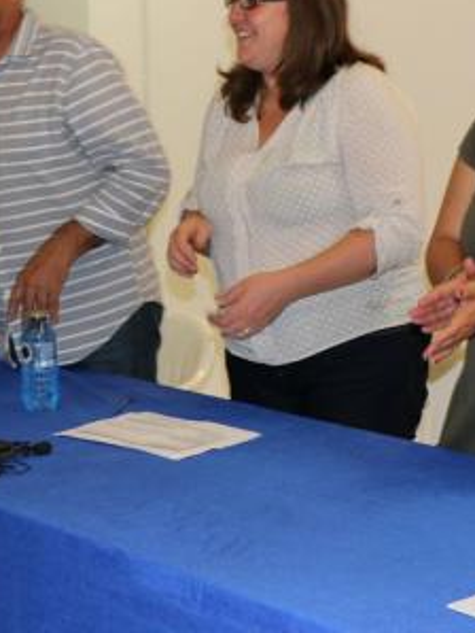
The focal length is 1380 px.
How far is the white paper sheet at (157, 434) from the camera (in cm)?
214.8
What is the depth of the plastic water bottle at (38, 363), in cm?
239.3
